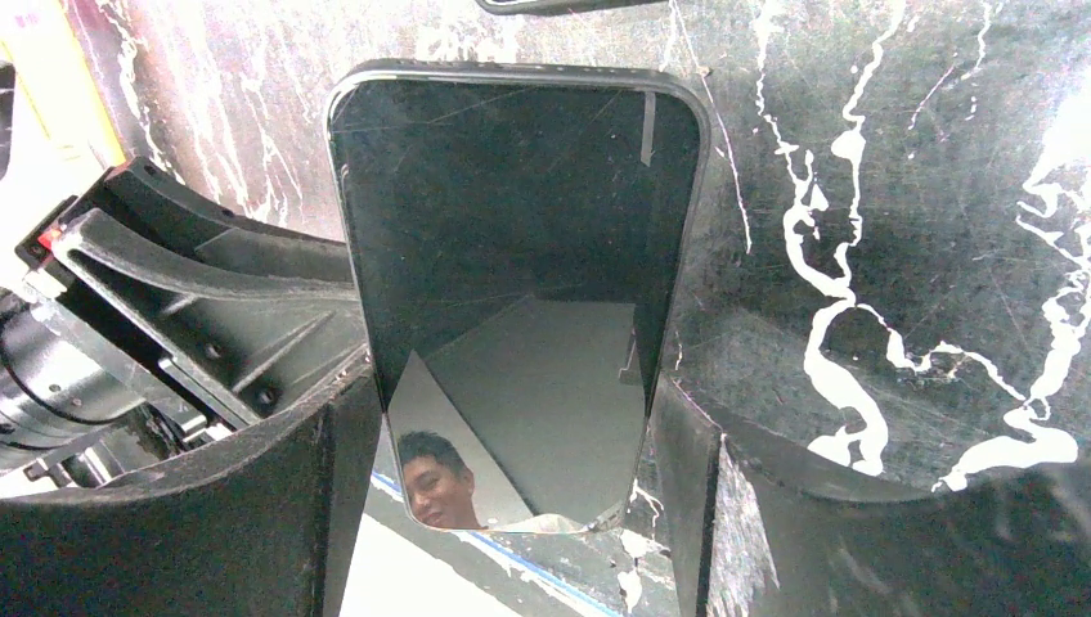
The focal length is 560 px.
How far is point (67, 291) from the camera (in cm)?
18.5
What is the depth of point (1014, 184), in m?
0.12
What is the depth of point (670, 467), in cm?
12.6
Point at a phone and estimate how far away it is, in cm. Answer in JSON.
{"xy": [516, 170], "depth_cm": 10.6}
